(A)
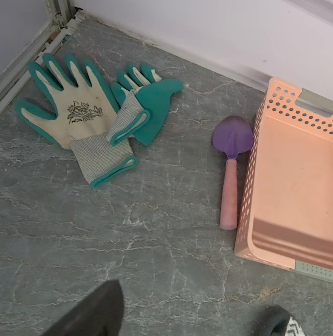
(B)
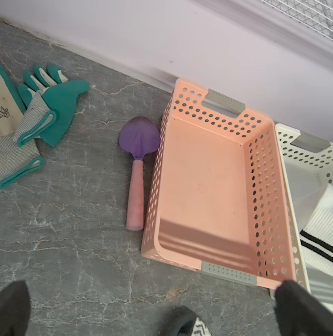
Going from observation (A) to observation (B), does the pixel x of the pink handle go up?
no

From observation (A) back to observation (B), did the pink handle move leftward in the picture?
yes

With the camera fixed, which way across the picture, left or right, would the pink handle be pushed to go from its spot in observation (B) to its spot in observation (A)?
right

